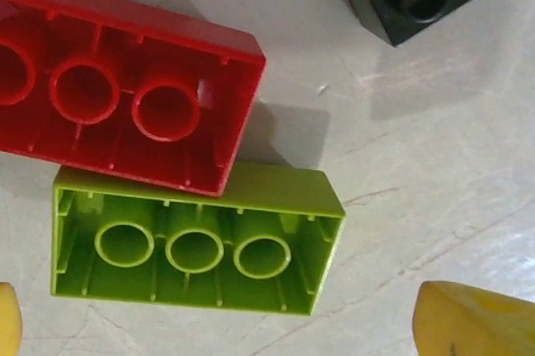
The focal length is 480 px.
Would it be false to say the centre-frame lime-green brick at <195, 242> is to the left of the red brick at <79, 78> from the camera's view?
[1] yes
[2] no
[1]

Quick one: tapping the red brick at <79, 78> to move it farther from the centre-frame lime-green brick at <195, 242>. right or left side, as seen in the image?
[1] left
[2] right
[2]

